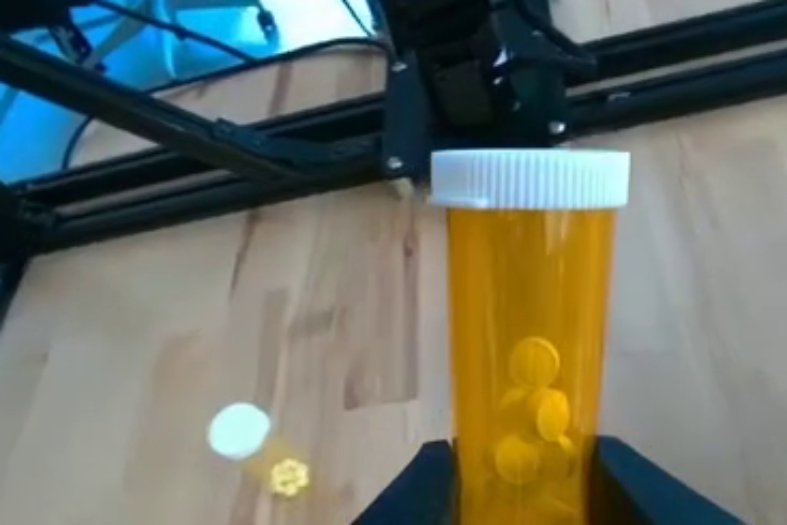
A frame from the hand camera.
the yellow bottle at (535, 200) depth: 0.09 m
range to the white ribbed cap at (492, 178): 0.09 m
